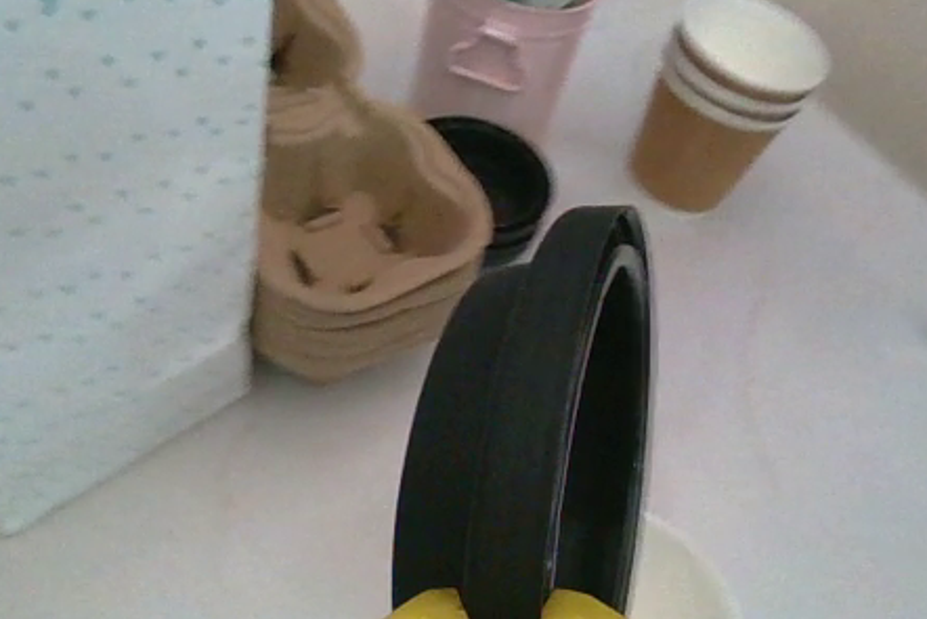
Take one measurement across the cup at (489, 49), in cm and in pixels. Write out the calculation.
Real size ≈ 8.4 cm
Opposite edges: (423, 36), (569, 66)
Size in the image = √((569 - 423)² + (66 - 36)²) = 149 px
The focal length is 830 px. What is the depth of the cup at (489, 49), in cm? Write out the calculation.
Depth = focal length × real size / size in the image = 830 × 8.4 / 149 = 46.8 cm
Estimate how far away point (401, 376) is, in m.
0.408
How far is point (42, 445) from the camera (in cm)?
29.0
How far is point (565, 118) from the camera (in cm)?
56.6
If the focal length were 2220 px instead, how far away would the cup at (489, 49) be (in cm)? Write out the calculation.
Depth = focal length × real size / size in the image = 2220 × 8.4 / 149 = 125.2 cm
